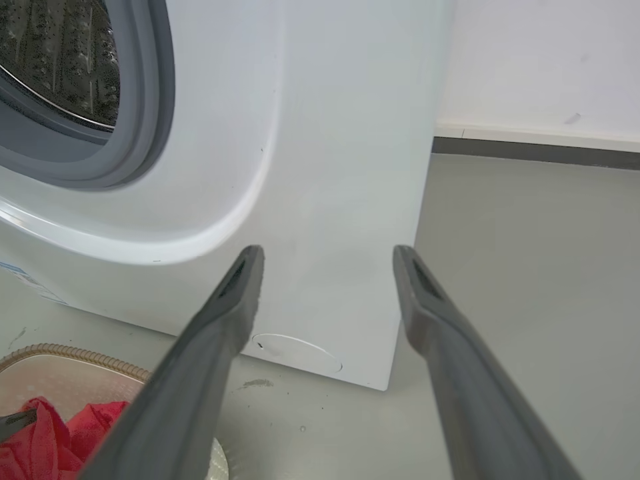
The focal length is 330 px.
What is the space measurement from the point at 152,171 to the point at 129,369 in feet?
0.73

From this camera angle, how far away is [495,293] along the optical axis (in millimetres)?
526

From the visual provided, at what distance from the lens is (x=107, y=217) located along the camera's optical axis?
319mm

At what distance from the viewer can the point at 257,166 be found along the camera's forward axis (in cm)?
20.0

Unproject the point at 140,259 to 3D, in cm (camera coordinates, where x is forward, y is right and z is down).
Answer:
(32.5, -18.0, 1.9)

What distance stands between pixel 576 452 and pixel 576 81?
62.7 centimetres

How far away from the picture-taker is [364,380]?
41.4 cm

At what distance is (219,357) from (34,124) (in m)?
0.39

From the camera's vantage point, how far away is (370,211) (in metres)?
0.19

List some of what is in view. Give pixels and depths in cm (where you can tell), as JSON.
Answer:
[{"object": "round cover", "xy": [296, 352], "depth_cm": 40.0}, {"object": "grey rubber ring", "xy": [154, 101]}, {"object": "shiny perforated drum", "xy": [51, 53], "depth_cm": 47.2}]

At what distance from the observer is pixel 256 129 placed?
0.19 metres

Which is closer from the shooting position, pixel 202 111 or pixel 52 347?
pixel 202 111

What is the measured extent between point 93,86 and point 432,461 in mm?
727

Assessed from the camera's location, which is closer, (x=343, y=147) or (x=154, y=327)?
(x=343, y=147)

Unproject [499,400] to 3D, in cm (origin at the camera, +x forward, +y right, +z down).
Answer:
(6.1, 3.4, 3.0)

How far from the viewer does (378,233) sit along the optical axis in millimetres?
200

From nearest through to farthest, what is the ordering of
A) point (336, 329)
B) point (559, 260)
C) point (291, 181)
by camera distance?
point (291, 181) < point (336, 329) < point (559, 260)

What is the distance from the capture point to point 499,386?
63 mm
